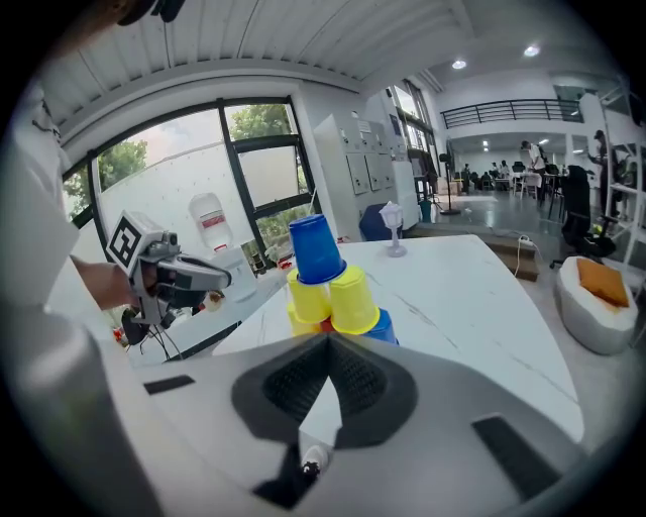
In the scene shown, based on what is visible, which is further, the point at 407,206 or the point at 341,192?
the point at 407,206

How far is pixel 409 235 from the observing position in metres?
2.171

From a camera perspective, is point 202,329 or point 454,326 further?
point 202,329

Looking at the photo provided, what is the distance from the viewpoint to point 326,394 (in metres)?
0.184

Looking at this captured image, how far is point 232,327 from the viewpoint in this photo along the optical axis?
1.400 metres

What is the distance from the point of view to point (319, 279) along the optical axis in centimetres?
17.9

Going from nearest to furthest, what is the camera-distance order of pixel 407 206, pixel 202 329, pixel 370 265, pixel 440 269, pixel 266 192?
pixel 440 269
pixel 370 265
pixel 202 329
pixel 266 192
pixel 407 206

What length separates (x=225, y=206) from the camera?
4.836 feet

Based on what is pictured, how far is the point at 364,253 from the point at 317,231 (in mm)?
475

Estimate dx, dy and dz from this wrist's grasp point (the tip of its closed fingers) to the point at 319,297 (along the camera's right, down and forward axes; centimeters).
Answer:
(-0.7, 0.7, 11.5)

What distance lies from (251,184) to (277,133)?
2.599ft

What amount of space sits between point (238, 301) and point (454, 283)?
142.8 centimetres

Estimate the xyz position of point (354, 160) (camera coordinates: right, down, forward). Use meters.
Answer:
(0.279, -1.043, 1.459)

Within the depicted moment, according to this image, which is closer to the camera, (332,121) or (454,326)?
(454,326)

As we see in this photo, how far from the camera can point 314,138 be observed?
5.179 ft

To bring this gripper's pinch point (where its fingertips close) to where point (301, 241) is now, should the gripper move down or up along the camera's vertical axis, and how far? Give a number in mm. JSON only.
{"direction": "up", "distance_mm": 71}

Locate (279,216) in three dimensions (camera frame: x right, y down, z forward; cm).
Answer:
(-63.2, -52.0, 185.5)

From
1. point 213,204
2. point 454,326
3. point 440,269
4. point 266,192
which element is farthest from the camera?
point 266,192

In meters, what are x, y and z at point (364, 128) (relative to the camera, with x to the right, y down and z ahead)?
(0.430, -1.530, 1.468)

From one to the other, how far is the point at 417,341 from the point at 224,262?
51.14 inches

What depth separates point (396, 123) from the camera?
2470mm

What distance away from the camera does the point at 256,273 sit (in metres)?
1.706

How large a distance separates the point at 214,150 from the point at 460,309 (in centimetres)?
228.4

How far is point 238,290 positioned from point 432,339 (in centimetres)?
134.9

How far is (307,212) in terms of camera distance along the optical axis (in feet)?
6.865

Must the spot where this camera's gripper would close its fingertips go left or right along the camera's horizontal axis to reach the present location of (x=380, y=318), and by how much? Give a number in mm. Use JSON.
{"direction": "right", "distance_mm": 79}

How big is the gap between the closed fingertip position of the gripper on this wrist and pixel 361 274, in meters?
0.095
